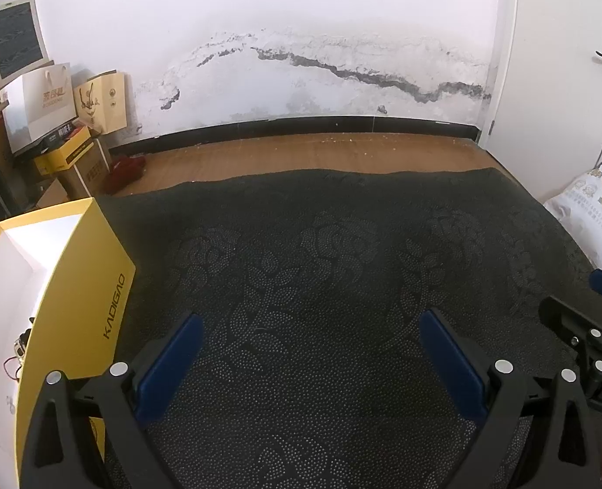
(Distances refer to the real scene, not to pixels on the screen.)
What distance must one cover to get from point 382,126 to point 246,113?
0.805m

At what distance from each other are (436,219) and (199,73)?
1381 millimetres

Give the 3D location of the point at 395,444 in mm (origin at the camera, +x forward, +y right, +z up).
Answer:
(154, 71, -155)

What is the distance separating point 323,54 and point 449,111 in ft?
2.926

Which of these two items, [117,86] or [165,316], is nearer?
[165,316]

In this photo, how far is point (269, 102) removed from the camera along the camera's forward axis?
1.311 meters

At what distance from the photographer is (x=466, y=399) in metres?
0.062

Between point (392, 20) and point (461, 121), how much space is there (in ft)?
2.722

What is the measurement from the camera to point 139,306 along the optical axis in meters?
0.241

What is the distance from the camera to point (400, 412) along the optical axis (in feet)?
0.566

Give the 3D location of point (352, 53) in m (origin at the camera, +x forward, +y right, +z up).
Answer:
(1.135, 0.267, 1.007)

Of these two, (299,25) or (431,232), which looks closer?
(431,232)

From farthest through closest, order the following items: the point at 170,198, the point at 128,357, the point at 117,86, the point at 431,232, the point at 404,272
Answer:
the point at 117,86
the point at 170,198
the point at 431,232
the point at 404,272
the point at 128,357

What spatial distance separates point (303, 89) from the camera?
4.179 feet

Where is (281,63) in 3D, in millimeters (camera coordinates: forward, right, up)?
(1154, -107, 934)

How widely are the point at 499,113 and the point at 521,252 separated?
1.550 metres

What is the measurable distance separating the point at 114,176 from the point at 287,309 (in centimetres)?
139.0

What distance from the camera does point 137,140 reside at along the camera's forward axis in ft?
4.343

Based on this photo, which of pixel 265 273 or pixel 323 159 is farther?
pixel 323 159

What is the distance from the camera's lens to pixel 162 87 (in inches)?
44.65

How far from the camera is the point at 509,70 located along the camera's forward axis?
0.964 m

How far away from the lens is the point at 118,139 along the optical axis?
4.231 ft

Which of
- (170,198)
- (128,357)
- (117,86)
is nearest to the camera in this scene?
(128,357)
